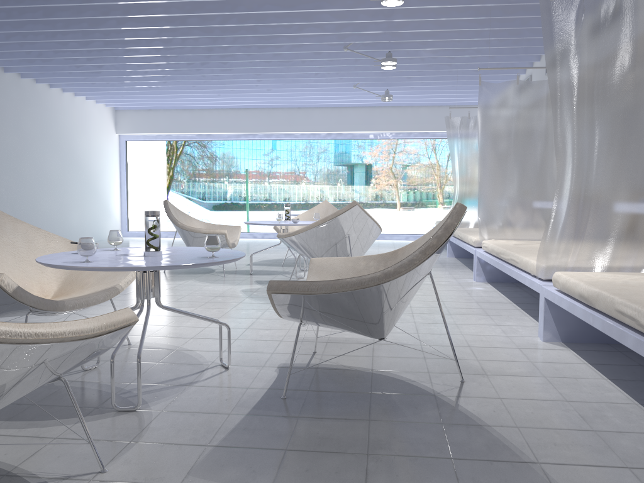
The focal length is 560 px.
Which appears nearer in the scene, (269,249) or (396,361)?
(396,361)

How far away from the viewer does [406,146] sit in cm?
1191

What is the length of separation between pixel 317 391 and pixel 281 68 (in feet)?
19.8

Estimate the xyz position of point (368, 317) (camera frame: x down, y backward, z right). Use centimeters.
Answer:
(29, -210, 18)

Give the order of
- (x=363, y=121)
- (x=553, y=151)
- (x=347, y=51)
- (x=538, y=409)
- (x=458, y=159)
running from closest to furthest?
1. (x=538, y=409)
2. (x=553, y=151)
3. (x=347, y=51)
4. (x=458, y=159)
5. (x=363, y=121)

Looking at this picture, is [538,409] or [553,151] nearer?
[538,409]

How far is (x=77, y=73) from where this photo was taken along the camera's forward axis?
307 inches

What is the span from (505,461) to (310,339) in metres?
1.55

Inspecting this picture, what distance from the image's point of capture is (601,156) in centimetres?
300

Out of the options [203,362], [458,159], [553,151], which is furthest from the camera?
[458,159]

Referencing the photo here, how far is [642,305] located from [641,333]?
0.10 meters

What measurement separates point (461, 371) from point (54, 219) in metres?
8.02

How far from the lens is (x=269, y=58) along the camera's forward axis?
22.3 feet

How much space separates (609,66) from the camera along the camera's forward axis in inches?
116

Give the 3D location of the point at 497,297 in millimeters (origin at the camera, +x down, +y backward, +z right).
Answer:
(441, -4415, 1386)

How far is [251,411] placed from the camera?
2.02 m

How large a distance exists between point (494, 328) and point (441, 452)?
5.82 ft

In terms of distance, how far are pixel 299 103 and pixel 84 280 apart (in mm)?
7524

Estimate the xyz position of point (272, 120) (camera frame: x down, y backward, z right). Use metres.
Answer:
(-2.26, -10.39, -0.92)

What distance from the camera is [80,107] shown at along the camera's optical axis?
945cm

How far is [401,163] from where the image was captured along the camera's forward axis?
11945mm

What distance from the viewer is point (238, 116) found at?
34.3ft

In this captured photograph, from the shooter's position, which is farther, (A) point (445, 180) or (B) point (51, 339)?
(A) point (445, 180)
